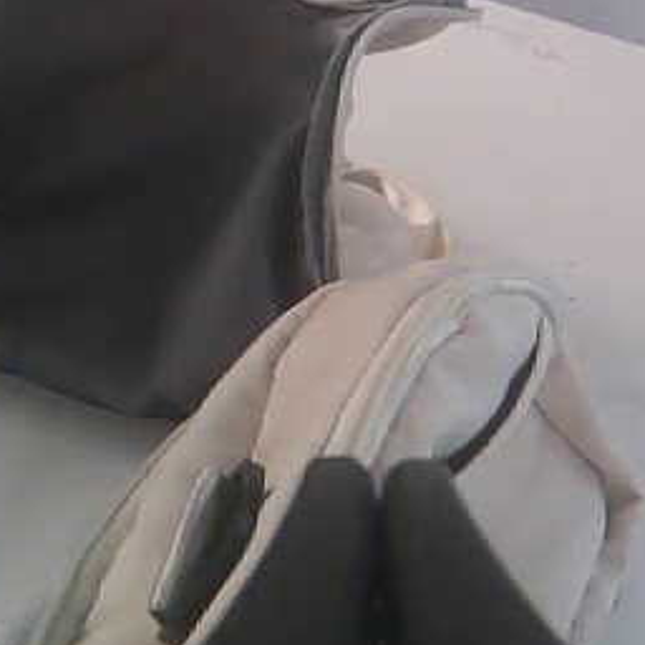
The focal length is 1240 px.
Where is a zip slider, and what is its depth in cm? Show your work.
Position in the image: (212, 535)
Endpoints: (168, 644), (242, 462)
Span in the image = √((242 - 168)² + (644 - 462)²) = 196 px
Physical span ≈ 4.9 cm
Depth = focal length · physical span / span in the image = 1240 · 4.9 / 196 = 31.0 cm
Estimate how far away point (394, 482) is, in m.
0.111
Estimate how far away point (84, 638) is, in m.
0.312
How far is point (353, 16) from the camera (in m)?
0.427
